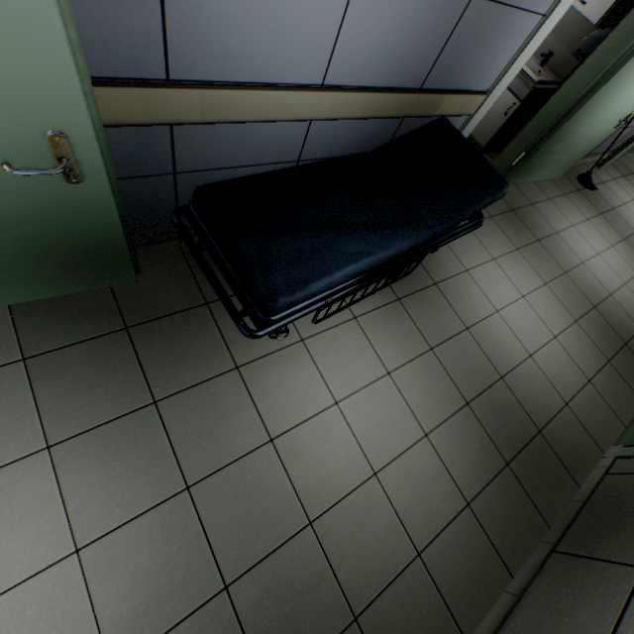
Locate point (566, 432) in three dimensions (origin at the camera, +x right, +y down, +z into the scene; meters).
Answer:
(2.13, 0.99, 2.71)

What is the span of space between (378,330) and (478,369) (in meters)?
0.96

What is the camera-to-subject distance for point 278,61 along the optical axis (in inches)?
59.8

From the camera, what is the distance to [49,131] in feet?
3.66

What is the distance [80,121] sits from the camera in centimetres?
113

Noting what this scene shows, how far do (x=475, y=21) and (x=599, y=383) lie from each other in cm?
330

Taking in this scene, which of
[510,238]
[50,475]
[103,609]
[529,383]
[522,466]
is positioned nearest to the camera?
[103,609]

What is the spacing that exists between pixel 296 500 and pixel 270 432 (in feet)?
1.33

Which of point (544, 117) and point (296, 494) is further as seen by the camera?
point (544, 117)

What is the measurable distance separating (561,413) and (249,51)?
3.47m

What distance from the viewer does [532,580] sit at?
196 centimetres

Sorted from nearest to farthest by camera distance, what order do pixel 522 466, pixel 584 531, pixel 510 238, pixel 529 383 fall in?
pixel 584 531 < pixel 522 466 < pixel 529 383 < pixel 510 238

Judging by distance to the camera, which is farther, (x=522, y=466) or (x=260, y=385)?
(x=522, y=466)

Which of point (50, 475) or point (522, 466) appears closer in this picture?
point (50, 475)

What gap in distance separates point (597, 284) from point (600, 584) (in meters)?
3.52

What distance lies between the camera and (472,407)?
2512 mm

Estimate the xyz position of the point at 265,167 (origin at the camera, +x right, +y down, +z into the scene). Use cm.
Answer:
(-33, -97, 206)

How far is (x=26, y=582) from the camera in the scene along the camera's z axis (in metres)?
1.36

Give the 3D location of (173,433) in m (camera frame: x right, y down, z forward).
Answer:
(-0.80, 0.65, 1.78)

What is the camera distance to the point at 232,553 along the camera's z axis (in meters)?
1.63

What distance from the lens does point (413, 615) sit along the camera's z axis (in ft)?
5.78

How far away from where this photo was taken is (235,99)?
152 cm

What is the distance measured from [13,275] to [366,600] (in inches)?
98.9
